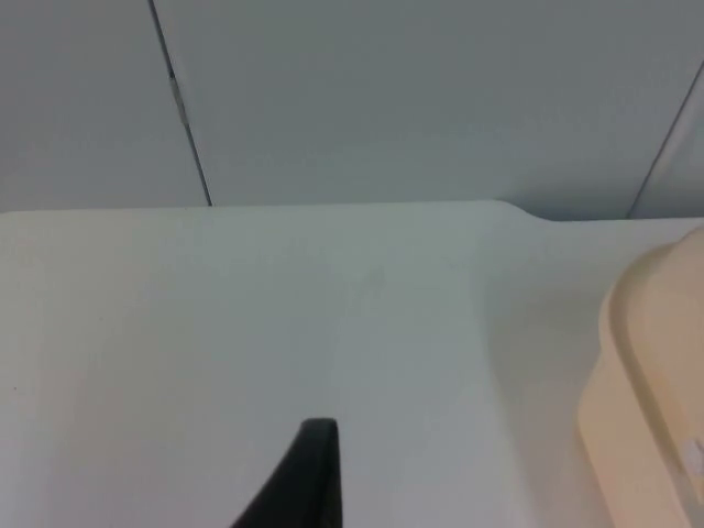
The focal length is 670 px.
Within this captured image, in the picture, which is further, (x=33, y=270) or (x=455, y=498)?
(x=33, y=270)

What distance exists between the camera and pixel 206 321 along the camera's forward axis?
554 mm

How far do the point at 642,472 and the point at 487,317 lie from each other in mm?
194

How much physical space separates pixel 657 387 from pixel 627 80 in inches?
10.68

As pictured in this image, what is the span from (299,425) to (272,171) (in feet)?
0.746

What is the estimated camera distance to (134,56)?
1.617 feet

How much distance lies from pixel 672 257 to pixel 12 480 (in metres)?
0.451

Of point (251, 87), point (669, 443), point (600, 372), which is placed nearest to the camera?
point (669, 443)

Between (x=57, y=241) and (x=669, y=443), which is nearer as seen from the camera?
(x=669, y=443)

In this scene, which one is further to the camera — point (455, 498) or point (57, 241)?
point (57, 241)

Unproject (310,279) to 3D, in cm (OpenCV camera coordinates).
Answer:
(-3.9, 0.3, 57.9)

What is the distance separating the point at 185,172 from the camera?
23.36 inches

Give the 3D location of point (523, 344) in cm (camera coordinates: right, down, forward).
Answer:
(13.3, 5.5, 54.0)

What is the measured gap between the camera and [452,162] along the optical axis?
596 millimetres

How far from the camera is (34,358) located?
0.535 m

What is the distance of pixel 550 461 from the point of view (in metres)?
0.482

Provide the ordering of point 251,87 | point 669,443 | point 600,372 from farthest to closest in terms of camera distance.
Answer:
point 251,87 > point 600,372 > point 669,443

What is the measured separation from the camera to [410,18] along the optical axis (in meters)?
0.476

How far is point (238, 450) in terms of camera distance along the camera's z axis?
488 mm

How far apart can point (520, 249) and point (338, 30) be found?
248 mm

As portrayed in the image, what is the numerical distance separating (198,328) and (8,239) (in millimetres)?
206

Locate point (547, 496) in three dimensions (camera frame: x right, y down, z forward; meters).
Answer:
(0.131, 0.152, 0.468)

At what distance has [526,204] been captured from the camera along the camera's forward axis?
64.6cm
